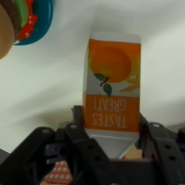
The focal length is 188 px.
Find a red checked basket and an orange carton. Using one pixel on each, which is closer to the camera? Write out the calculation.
Red checked basket: pixel (59, 172), depth ≈ 26.0 cm
Orange carton: pixel (113, 77), depth ≈ 14.1 cm
Comparison: 14.1 < 26.0
Answer: orange carton
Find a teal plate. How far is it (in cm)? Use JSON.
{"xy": [45, 23], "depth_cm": 16.7}
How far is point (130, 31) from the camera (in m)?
0.165
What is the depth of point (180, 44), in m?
0.164
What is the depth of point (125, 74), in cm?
14.1
